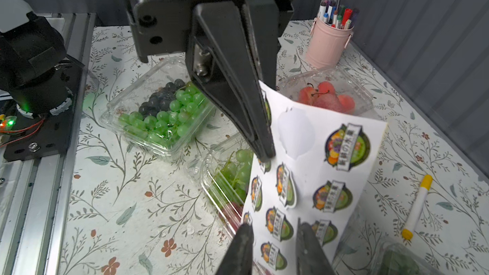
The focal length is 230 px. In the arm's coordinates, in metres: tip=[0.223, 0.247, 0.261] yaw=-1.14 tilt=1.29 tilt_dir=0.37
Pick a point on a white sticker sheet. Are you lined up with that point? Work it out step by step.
White sticker sheet: pixel (314, 173)
Spot straight below the gripper: below the image
Offset right in the image ≈ 0.014 m
Offset up in the image ≈ 0.021 m
Image right, in the arm's axes = (cos(yaw), sin(yaw)) = (cos(-1.14), sin(-1.14)) = (0.418, -0.909)
Image up, in the arm's axes = (-sin(yaw), cos(yaw)) = (0.909, 0.418)
Move = offset right × image right + offset up × image up = 0.014 × (0.418, -0.909) + 0.021 × (0.909, 0.418) = (0.025, -0.004) m
New position = tip + move = (0.223, 0.247) + (0.025, -0.004) = (0.248, 0.243) m
Length of the move = √(0.025² + (-0.004)²) = 0.025 m
Lined up (within 0.02 m)? 0.025 ≥ 0.02, so no
